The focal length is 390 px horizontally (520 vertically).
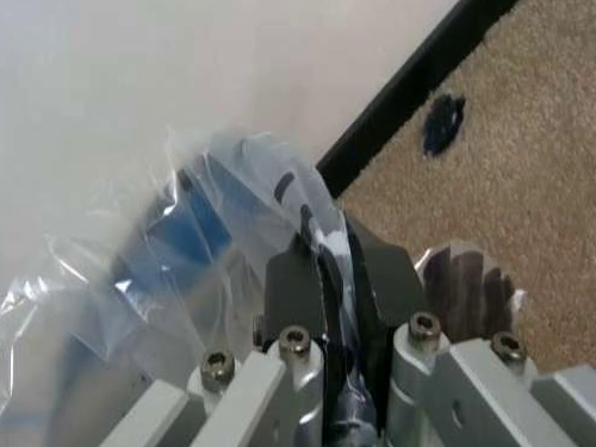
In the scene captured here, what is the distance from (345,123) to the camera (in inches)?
18.48

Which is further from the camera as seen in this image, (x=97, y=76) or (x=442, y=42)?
(x=442, y=42)

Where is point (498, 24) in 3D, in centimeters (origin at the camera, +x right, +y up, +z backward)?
(21.7, 16.1, -42.7)

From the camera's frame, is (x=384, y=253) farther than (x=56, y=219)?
No

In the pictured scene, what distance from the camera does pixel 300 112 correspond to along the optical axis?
0.449 meters

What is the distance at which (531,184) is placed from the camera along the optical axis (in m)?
0.360

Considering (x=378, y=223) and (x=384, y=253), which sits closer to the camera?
(x=384, y=253)

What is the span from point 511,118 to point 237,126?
0.933 ft

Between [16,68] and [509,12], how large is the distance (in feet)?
1.634

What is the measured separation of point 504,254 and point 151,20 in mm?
363

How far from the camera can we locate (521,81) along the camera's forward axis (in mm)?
394

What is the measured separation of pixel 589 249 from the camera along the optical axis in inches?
12.47

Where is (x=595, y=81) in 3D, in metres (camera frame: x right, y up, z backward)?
(0.263, 0.094, -0.350)

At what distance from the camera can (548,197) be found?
34.7 centimetres

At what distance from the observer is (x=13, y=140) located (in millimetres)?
388

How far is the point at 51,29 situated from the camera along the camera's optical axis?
343mm

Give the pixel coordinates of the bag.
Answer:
(177,254)

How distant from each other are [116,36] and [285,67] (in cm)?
16.6
